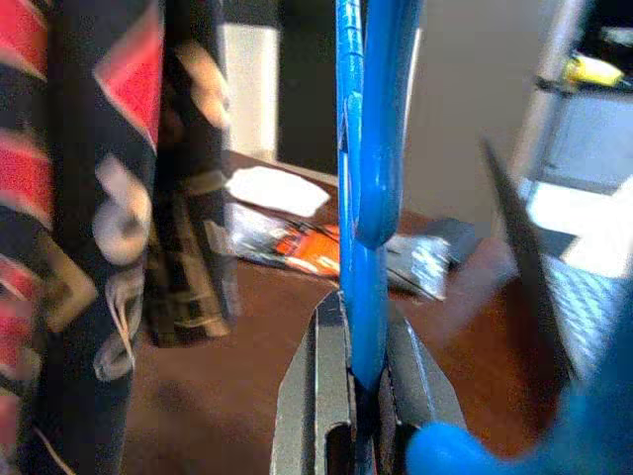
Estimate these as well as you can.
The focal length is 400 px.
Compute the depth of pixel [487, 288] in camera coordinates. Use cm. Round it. Pixel [487, 288] lies at roughly 44 cm from the camera.
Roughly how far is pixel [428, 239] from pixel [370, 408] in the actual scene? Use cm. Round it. A straight line from pixel [428, 239] to pixel [370, 408] would be 45 cm long.
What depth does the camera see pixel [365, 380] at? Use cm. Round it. From the viewpoint of this photo, pixel [365, 380] is 8 cm away.
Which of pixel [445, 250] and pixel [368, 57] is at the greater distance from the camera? Of pixel [445, 250] and pixel [368, 57], the camera is farther from pixel [445, 250].
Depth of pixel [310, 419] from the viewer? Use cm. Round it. The camera sees pixel [310, 419] at a depth of 7 cm.
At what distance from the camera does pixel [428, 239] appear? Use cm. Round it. Measured from the camera, pixel [428, 239] is 50 cm away.
